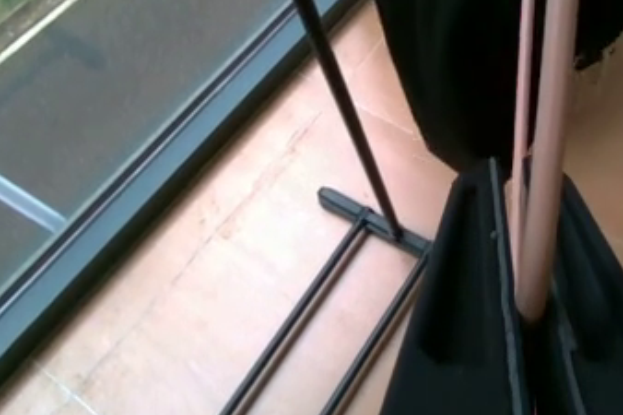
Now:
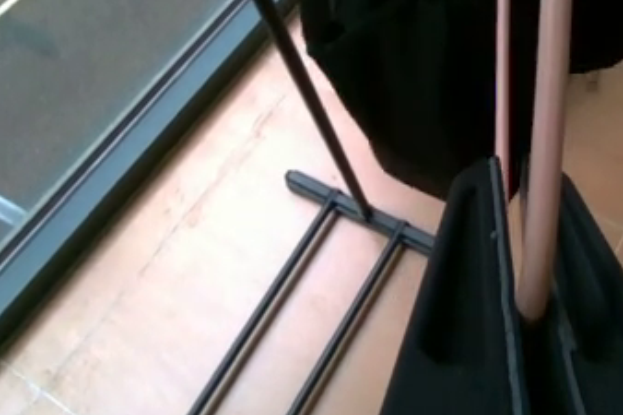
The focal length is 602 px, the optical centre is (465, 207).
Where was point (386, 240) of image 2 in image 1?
[414, 260]
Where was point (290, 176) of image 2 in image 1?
[323, 192]
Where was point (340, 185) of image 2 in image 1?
[371, 203]
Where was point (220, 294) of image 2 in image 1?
[249, 306]
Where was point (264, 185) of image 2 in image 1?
[297, 200]
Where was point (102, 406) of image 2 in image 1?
[129, 413]
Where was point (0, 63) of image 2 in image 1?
[53, 74]
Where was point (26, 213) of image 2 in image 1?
[66, 219]
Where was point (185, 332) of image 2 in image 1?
[213, 343]
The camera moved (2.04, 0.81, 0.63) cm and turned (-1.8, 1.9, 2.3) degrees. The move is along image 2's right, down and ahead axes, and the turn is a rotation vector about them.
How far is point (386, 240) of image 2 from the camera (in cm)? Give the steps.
In image 1: (414, 260)
Lens distortion: small
With the camera's turn undone = (414, 260) rotated by (1.8, -1.9, -2.3) degrees = (396, 244)
Parallax in x = 396 − 386 = 10 px
Pixels from centre = 396 − 465 = -69 px
Depth = (focal length × move right − pixels from centre × move ahead) ÷ parallax = (602 × 2.04 − (-69) × 0.63) ÷ 10 = (1228.08 − (-43.47)) ÷ 10 = 1271.55 ÷ 10 = 127.2 cm
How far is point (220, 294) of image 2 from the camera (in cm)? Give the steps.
In image 1: (249, 306)
Lens distortion: small
With the camera's turn undone = (249, 306) rotated by (1.8, -1.9, -2.3) degrees = (231, 297)
Parallax in x = 231 − 220 = 11 px
Pixels from centre = 231 − 465 = -234 px
Depth = (focal length × move right − pixels from centre × move ahead) ÷ parallax = (602 × 2.04 − (-234) × 0.63) ÷ 11 = (1228.08 − (-147.42)) ÷ 11 = 1375.5 ÷ 11 = 125.0 cm
